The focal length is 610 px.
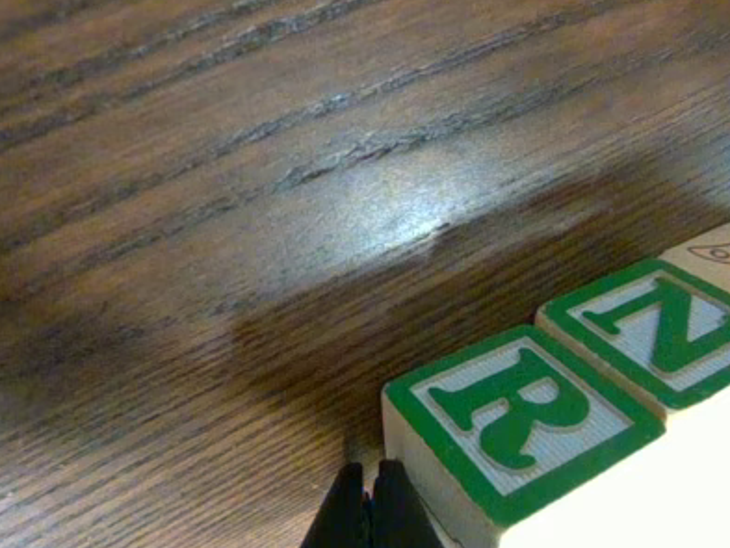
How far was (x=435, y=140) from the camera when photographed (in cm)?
7.7

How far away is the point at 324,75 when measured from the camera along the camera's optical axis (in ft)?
0.219

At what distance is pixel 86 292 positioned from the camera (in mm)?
65

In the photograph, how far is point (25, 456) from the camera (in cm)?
7.0

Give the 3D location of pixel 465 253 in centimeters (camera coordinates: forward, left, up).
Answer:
(8.9, -1.5, 0.3)

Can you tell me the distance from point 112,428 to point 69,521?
15mm

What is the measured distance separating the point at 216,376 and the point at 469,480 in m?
0.035

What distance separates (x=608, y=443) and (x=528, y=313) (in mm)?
30

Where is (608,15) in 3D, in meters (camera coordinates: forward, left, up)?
(0.082, -0.033, 0.035)

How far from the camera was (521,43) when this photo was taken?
7.7 cm

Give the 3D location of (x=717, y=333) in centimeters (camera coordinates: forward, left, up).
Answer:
(9.1, -5.5, -0.9)

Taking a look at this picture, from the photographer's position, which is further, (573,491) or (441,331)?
(441,331)

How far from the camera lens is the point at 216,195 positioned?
0.220 ft

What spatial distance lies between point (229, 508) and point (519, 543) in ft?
0.141

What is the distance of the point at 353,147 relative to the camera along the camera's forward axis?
73mm

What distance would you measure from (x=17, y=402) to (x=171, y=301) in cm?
2.0

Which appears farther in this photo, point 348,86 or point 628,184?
point 628,184

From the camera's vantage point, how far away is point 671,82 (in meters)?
0.094

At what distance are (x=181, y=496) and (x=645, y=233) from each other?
9.0 cm

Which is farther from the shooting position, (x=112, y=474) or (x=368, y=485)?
(x=368, y=485)

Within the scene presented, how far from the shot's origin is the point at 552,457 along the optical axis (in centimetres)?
7.7
